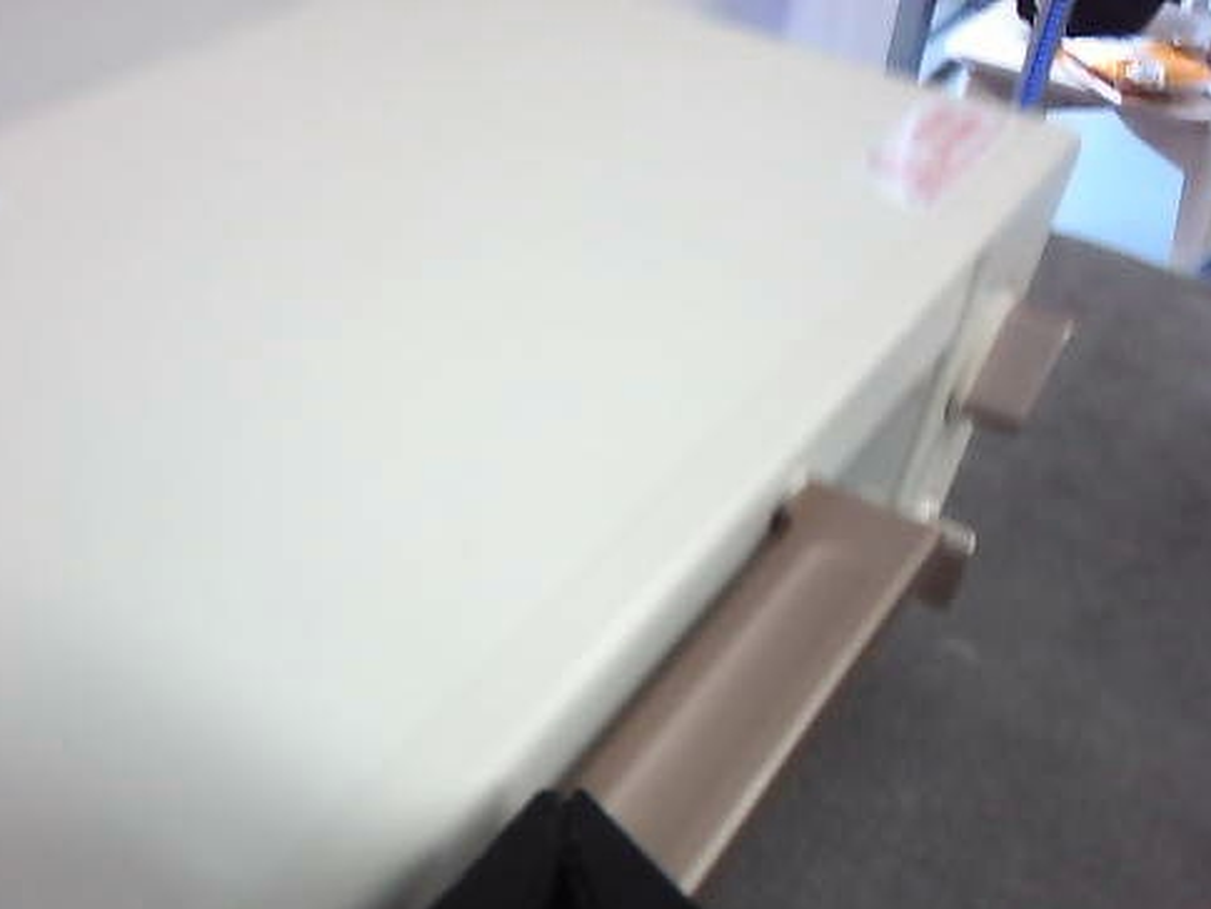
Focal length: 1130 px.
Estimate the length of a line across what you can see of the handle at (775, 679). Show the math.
True size ≈ 2.4 cm
Edges: (701, 622), (818, 713)
Size in pixels = √((818 − 701)² + (713 − 622)²) = 148 px
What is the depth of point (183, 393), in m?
0.20
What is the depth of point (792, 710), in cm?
17.3
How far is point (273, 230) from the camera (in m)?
0.23
